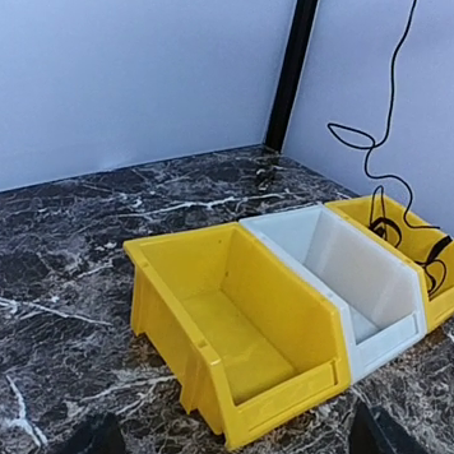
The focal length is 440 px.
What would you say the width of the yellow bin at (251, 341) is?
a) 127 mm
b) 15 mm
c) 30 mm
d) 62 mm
a)
